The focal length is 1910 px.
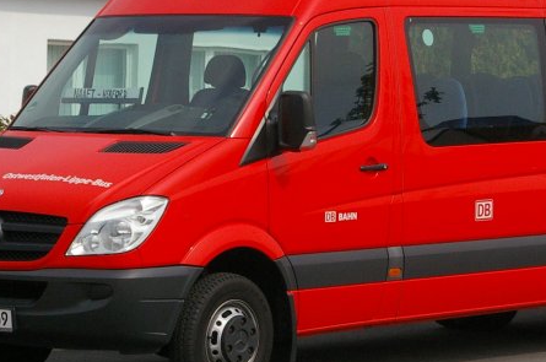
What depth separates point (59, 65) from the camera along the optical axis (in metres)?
12.5

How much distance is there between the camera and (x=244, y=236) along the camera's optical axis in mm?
11049

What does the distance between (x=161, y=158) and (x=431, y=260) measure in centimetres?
218

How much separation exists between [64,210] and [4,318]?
29.5 inches

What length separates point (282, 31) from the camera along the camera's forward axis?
37.9 feet

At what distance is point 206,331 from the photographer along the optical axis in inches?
430

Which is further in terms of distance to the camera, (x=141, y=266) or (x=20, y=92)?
(x=20, y=92)

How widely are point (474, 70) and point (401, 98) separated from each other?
2.59 ft

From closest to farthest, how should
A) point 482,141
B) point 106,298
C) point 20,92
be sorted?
point 106,298 < point 482,141 < point 20,92

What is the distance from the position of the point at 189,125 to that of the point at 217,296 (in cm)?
106

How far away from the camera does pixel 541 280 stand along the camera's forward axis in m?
12.9

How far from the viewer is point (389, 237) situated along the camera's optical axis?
39.1ft

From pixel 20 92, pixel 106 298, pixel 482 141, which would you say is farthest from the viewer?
pixel 20 92

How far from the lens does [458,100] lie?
12.4m

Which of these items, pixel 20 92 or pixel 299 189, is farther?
pixel 20 92

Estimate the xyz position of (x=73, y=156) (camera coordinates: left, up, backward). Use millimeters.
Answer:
(1158, 143, -11137)

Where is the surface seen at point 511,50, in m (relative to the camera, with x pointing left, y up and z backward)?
(-1.62, 0.89, -12.92)

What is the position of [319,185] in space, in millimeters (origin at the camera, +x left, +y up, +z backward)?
(-281, -30, -11497)

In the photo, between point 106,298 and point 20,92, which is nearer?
point 106,298

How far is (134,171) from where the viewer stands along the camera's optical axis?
35.3ft

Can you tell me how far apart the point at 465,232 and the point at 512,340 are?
2.28m

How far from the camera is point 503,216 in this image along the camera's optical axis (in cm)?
1263

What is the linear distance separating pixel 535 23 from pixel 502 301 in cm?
199
